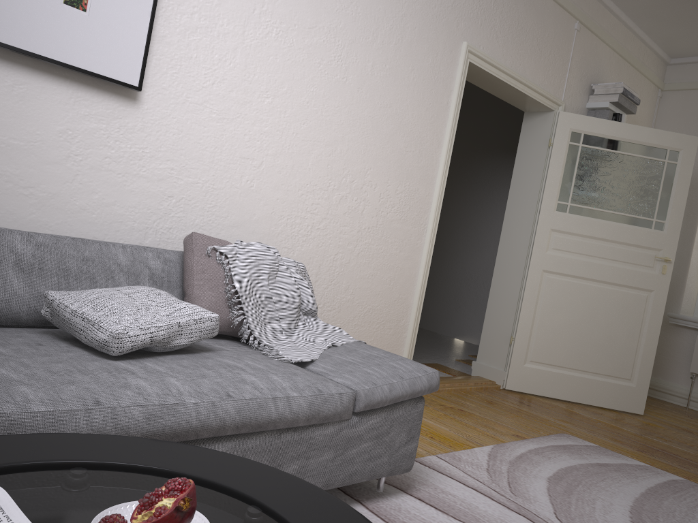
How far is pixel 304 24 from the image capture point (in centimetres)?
298

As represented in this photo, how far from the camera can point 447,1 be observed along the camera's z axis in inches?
143

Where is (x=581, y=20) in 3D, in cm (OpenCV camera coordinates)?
(161, -186, 465)

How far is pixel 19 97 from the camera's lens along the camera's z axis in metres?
2.19

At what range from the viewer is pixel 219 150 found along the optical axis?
9.07 ft

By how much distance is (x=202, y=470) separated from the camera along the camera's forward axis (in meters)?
1.11

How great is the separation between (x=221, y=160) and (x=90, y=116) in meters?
0.59

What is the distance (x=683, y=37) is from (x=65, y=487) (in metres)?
5.87

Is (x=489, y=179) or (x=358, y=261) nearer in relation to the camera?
(x=358, y=261)

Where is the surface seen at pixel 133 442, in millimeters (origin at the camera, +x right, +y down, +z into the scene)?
(-468, 353, 1178)

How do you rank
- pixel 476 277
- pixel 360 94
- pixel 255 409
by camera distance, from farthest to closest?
pixel 476 277, pixel 360 94, pixel 255 409

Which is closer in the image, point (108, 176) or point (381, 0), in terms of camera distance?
point (108, 176)

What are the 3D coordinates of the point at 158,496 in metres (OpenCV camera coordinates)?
(-0.31, 0.34, 0.88)

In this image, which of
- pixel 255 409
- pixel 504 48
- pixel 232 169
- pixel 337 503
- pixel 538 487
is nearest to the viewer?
pixel 337 503

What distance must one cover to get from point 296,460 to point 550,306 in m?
3.21

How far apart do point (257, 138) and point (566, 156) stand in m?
2.64

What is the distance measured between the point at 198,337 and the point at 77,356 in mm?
360

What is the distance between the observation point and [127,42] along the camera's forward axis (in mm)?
2355

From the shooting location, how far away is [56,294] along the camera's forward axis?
1871 millimetres

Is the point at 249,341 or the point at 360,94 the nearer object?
the point at 249,341

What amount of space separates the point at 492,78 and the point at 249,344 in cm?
276

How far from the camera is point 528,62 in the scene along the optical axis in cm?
430

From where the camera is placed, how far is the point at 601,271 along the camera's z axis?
4.59m
